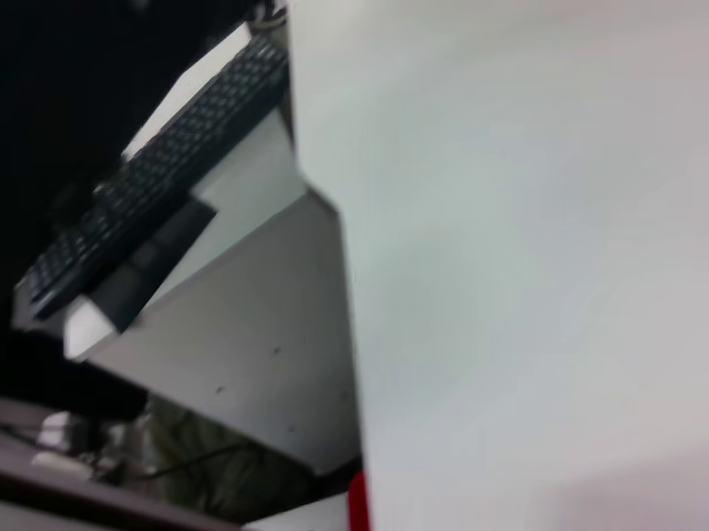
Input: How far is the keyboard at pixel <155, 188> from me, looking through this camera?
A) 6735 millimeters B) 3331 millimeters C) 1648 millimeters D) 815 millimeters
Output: D
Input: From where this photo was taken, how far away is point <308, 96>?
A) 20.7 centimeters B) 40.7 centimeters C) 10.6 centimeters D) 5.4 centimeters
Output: B
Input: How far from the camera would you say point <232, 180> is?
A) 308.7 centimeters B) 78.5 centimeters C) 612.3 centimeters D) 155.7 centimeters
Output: B
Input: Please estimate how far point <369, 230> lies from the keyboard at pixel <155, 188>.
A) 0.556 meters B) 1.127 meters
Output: A
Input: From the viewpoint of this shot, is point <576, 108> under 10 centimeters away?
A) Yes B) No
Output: B
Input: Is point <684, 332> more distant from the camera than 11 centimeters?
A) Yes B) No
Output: A
